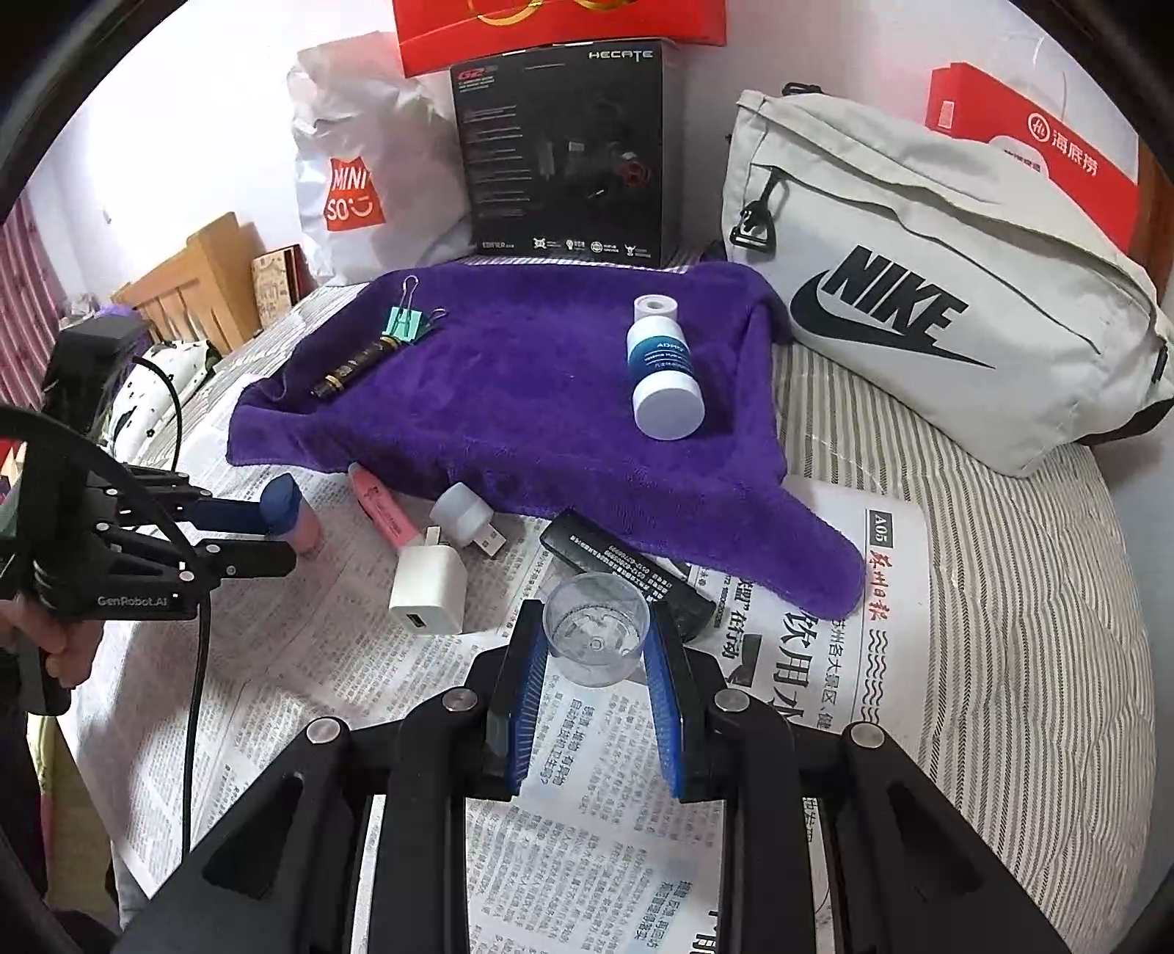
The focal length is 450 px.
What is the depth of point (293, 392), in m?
0.27
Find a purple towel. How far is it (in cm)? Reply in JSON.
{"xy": [511, 402], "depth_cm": 26.2}
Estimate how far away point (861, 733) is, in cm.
6.2
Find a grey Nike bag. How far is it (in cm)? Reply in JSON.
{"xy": [919, 256], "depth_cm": 19.3}
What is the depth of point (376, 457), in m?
0.21
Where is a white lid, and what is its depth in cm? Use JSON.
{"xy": [666, 402], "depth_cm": 21.6}
